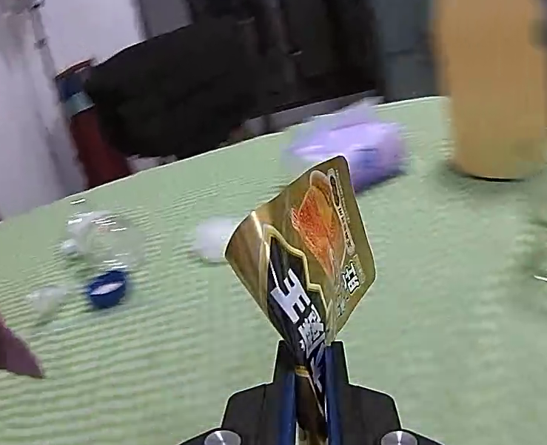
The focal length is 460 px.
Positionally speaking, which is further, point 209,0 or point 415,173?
point 209,0

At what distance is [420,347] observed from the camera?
0.292 meters

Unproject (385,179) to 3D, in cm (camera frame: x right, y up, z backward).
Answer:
(13.7, 5.3, -55.0)

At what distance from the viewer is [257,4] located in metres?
3.435

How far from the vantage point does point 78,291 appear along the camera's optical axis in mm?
493

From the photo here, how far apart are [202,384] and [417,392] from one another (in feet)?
0.502

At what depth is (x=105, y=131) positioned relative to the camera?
52.90 inches

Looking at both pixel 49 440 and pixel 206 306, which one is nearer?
pixel 49 440

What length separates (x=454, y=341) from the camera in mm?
286

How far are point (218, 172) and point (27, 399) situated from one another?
0.469 metres

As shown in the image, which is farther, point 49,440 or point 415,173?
point 415,173

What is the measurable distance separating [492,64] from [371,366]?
340 mm

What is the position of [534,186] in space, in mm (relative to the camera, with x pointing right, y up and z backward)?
(283, 42, -441)

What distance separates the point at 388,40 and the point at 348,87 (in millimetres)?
1662

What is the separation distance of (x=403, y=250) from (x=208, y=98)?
92.7 cm

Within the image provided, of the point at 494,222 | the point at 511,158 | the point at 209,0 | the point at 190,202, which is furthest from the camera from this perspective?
the point at 209,0

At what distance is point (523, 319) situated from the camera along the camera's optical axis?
281 millimetres

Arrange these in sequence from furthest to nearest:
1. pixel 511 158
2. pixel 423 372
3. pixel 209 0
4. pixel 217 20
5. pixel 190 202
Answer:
pixel 209 0
pixel 217 20
pixel 190 202
pixel 511 158
pixel 423 372

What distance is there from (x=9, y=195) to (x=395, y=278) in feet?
5.579

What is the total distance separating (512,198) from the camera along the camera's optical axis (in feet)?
1.415

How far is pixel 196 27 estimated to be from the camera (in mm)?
1215

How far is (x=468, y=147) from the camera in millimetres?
492

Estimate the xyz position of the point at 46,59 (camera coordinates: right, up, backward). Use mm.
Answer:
(-993, 704, -1717)
